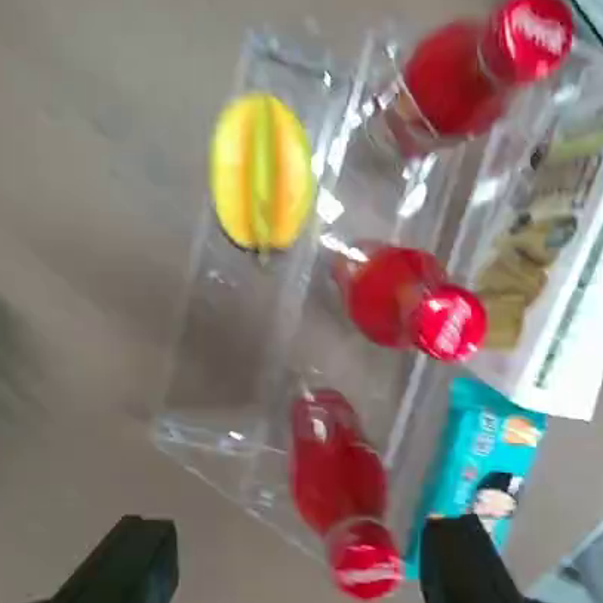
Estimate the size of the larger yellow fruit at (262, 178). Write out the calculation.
True span: about 10.9 cm
Edge pixels: (262, 94), (262, 257)
Span in the image = 257 - 94 = 163 px
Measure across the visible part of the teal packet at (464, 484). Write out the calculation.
True span: about 5.0 cm
Edge pixels: (427, 475), (517, 499)
Span in the image = sqrt((517 - 427)^2 + (499 - 475)^2) = 93 px
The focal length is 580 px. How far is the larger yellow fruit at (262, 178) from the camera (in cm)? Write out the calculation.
Distance = focal length * true span / span in the image = 580 * 10.9 / 163 = 38.8 cm
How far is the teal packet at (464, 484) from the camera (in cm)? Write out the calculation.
Distance = focal length * true span / span in the image = 580 * 5.0 / 93 = 31.2 cm
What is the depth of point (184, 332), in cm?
45.2
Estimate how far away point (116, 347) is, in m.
0.447
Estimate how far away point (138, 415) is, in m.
0.461
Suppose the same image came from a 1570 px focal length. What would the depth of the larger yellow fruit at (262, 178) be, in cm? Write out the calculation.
Distance = focal length * true span / span in the image = 1570 * 10.9 / 163 = 105.0 cm
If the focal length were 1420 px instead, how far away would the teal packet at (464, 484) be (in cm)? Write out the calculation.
Distance = focal length * true span / span in the image = 1420 * 5.0 / 93 = 76.3 cm
